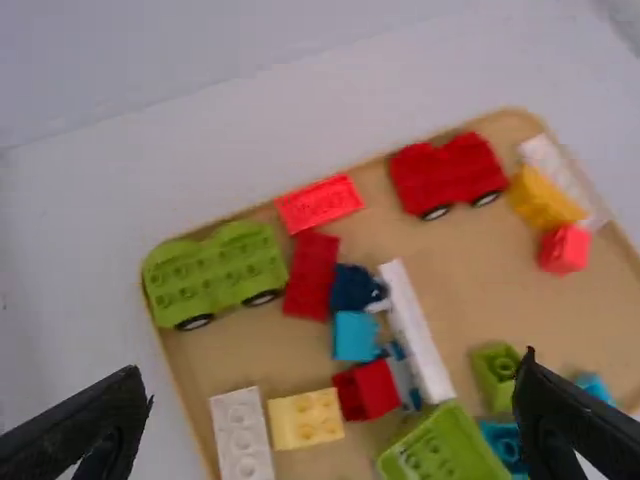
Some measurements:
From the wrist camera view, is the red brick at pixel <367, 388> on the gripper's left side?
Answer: no
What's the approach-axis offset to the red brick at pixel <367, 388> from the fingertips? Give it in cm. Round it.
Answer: About 12 centimetres, forward only.
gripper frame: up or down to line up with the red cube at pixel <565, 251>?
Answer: In the gripper's frame, pointing straight at the red cube at pixel <565, 251> requires the gripper to move down.
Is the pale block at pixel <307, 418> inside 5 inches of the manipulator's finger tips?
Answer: no
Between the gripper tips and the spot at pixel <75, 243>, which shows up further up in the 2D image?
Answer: In the 2D image, the spot at pixel <75, 243> appears further up.
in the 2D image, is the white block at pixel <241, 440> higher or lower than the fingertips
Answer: The white block at pixel <241, 440> is lower in the 2D image.
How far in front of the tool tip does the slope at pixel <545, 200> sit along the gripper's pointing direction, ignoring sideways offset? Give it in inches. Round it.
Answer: Roughly 9 inches ahead of the tips.
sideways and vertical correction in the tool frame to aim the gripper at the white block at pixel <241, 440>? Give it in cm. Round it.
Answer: It's 6 centimetres left and 16 centimetres down in the gripper's frame.
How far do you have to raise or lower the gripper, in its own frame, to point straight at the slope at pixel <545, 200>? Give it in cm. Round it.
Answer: The gripper's vertical error to the slope at pixel <545, 200>, expressed in its own frame, is 4 centimetres down.
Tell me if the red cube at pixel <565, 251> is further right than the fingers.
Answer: yes
